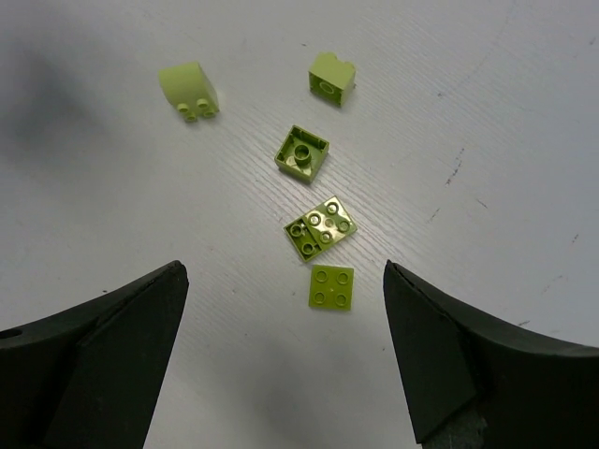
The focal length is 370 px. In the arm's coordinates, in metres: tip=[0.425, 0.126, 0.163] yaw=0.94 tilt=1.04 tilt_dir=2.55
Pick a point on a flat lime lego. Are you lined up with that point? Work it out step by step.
Flat lime lego: at (331, 286)
Spot straight below the gripper: (301, 277)
Gap right in the picture ≈ 0.023 m
Gap up in the picture ≈ -0.006 m
Picture right, in the arm's axes = (cos(yaw), sin(yaw)) = (cos(0.94), sin(0.94)) = (0.590, 0.808)
Picture up, in the arm's axes = (-sin(yaw), cos(yaw)) = (-0.808, 0.590)
Move = gap right · picture right + gap up · picture up = 0.023 · (0.590, 0.808) + (-0.006) · (-0.808, 0.590) = (0.018, 0.015) m
Target = tip + move = (0.425, 0.126) + (0.018, 0.015) = (0.443, 0.141) m
Distance to move = √(0.018² + 0.015²) = 0.023 m
Lined up (within 0.02 m)? 0.023 ≥ 0.02, so no
